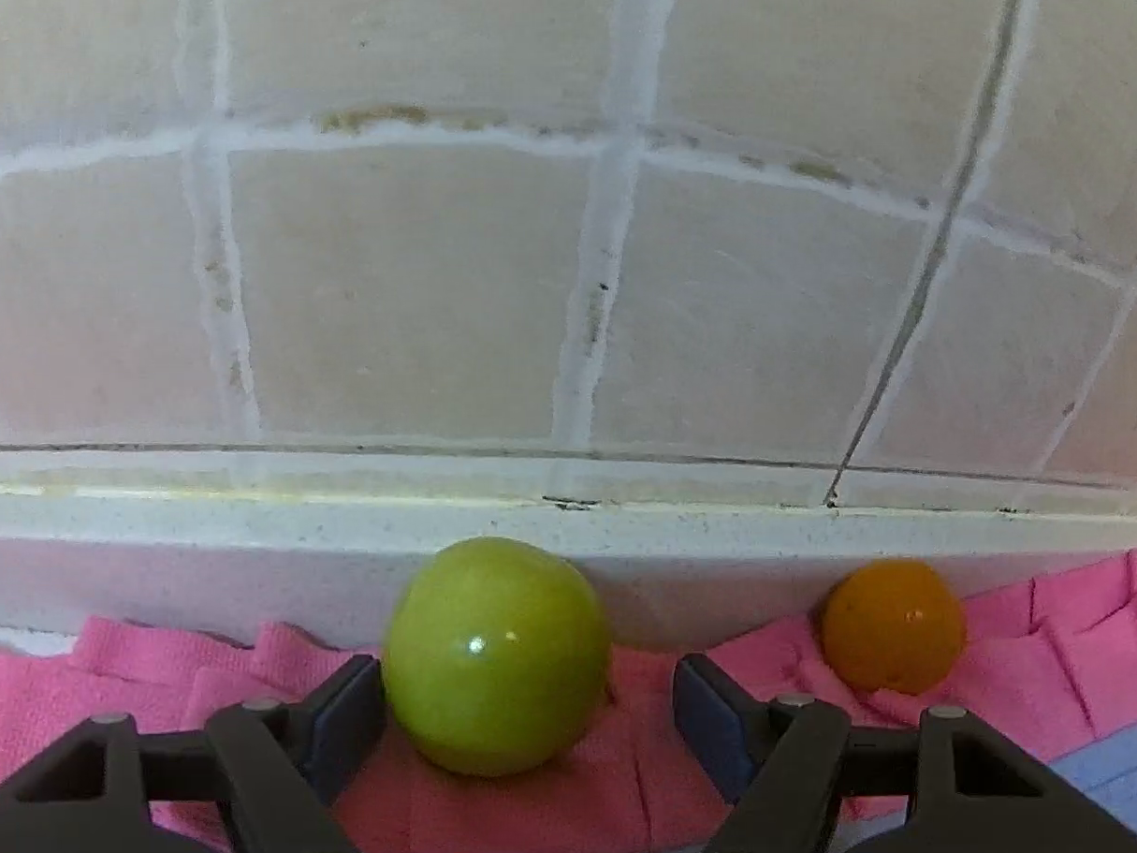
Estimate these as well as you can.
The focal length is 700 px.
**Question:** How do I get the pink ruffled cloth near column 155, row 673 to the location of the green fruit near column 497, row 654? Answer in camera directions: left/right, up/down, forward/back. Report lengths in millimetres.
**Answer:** 77 mm to the right, 11 mm up, 12 mm back

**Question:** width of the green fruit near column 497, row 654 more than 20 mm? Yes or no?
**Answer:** yes

